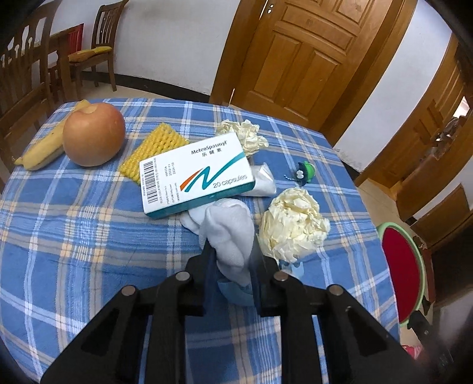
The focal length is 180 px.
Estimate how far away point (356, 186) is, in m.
1.320
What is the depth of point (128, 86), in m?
1.255
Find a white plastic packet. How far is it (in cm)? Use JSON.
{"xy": [265, 184], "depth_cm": 17.3}
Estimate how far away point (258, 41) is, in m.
0.960
